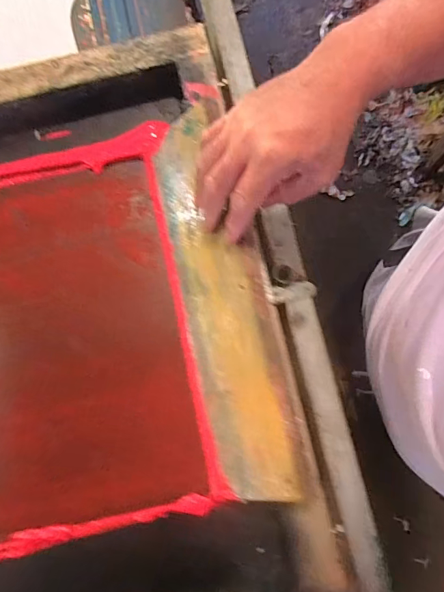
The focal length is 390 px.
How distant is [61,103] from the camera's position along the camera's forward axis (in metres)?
0.477

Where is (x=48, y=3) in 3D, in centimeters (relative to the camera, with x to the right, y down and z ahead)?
(-23.4, -39.6, 53.3)

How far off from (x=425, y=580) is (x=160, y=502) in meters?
1.256

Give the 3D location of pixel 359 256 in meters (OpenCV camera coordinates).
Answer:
(0.542, -0.157, 1.552)

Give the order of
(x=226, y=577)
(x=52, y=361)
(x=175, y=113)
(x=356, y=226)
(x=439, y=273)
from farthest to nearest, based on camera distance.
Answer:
(x=356, y=226) → (x=175, y=113) → (x=52, y=361) → (x=226, y=577) → (x=439, y=273)

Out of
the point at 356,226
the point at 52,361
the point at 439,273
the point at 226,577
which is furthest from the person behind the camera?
the point at 356,226

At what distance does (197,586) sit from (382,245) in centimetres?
138.9

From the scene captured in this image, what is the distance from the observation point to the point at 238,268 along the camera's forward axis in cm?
37.3

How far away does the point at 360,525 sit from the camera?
0.408 metres

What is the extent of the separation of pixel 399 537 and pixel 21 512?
1.262 meters

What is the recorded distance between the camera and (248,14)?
1651 mm

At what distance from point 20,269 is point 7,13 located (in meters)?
0.358

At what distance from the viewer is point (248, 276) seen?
367mm

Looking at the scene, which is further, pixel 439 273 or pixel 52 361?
pixel 52 361

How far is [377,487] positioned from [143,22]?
4.714 feet

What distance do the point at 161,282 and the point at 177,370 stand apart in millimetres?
103

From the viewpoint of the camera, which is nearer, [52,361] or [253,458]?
[253,458]

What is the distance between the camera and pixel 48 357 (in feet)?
1.447

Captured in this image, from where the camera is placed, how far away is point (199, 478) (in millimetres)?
408

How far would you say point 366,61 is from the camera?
300mm

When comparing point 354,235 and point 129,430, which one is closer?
point 129,430

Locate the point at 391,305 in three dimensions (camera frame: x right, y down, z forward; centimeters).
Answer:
(16.1, 0.9, 37.5)

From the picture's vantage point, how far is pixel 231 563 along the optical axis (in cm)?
39.5
